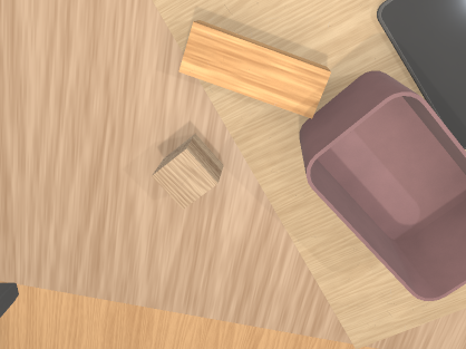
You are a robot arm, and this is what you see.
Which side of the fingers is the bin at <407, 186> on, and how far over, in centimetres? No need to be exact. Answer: For the bin at <407, 186>: 12 cm to the right.
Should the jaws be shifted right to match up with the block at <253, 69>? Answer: no
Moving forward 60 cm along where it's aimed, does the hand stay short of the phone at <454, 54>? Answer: no
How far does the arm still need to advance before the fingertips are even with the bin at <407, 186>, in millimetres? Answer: Something like 259 mm.
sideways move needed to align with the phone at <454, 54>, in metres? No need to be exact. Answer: My estimate is 0.14 m to the right.
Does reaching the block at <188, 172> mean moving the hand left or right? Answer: Confirmed: left.
